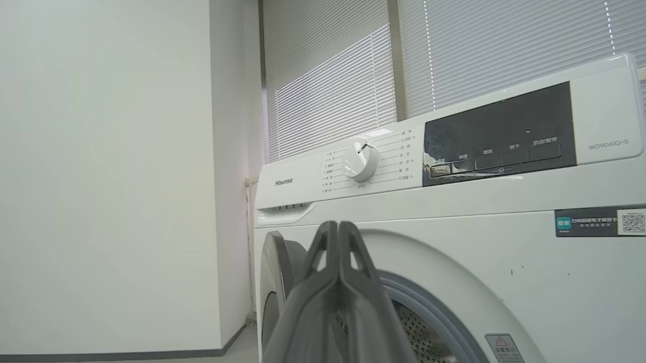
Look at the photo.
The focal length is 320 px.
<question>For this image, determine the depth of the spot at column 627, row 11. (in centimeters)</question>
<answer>Roughly 84.0 centimeters</answer>
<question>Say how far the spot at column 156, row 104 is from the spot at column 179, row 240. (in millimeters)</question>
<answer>Roughly 728 millimeters</answer>
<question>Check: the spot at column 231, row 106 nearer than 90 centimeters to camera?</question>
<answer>No</answer>
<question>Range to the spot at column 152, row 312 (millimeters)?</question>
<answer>Roughly 1569 millimeters</answer>
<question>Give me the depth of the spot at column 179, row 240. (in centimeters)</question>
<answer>Roughly 162.7 centimeters</answer>
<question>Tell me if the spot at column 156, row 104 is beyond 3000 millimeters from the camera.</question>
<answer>No</answer>
